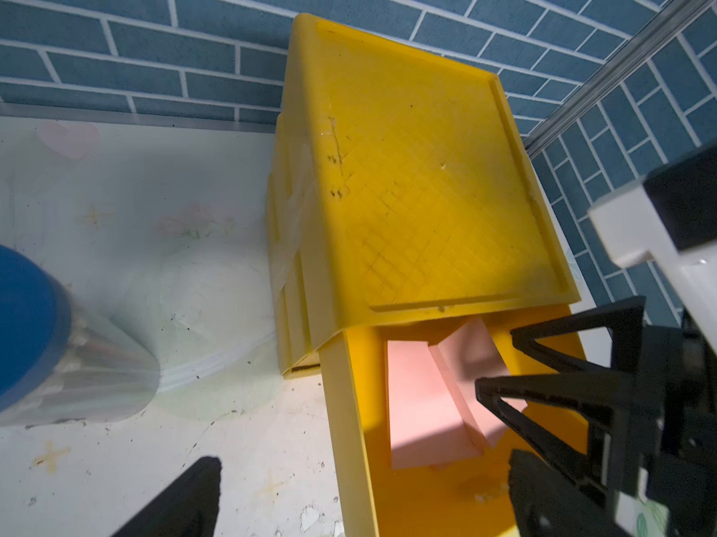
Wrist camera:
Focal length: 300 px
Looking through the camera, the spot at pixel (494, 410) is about 17.9 cm away.
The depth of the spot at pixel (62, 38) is 32.4 cm.
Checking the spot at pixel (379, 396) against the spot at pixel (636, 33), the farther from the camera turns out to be the spot at pixel (636, 33).
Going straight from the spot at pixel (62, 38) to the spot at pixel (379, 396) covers 44.8 cm.
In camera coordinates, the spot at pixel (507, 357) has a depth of 23.0 cm.
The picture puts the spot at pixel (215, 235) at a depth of 37.0 cm.
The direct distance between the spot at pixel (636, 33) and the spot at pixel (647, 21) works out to 1.9 cm.
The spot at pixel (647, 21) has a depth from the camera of 50.9 cm.
